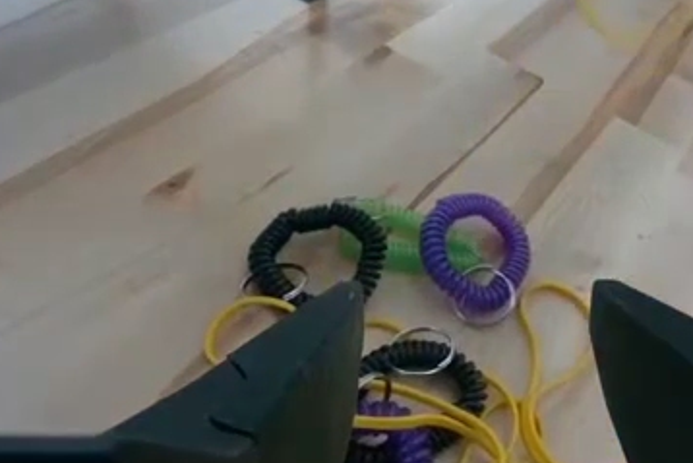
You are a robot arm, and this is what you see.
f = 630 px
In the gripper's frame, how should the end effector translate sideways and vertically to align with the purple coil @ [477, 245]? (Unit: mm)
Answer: right by 11 and down by 54
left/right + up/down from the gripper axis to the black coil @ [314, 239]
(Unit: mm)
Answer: left by 56 and down by 49
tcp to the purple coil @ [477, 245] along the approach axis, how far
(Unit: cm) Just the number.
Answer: 14.3
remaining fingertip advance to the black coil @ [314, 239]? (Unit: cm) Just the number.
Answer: 13.7
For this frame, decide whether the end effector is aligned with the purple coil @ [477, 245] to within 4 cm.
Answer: no
